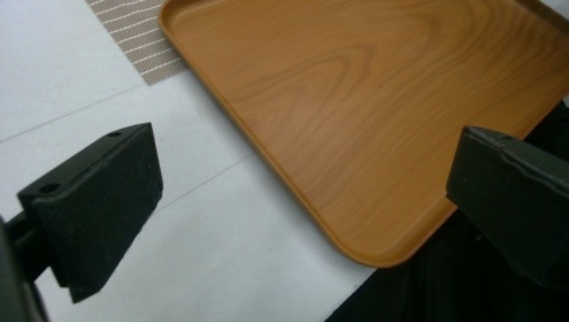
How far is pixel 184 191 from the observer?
18.1 cm

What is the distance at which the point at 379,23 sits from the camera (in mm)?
279

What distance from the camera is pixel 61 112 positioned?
0.192 meters

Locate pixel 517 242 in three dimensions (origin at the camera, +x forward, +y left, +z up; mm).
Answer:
(65, -52, -18)

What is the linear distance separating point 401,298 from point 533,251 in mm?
125

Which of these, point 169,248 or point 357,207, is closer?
point 169,248

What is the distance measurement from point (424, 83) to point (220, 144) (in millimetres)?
182

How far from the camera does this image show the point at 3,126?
0.594 ft

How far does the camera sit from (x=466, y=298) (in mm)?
176

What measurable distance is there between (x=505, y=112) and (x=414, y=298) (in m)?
0.189

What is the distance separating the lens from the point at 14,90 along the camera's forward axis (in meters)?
0.193

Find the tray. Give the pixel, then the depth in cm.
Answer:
(376, 101), 23.4 cm

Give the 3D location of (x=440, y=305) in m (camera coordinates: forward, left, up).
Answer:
(0.171, -0.093, -0.085)

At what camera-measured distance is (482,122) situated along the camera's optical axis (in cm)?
24.3

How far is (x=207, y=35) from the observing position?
0.238 meters

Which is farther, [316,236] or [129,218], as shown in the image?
[316,236]

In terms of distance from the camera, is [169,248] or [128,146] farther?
[169,248]

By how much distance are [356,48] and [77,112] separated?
0.732 feet
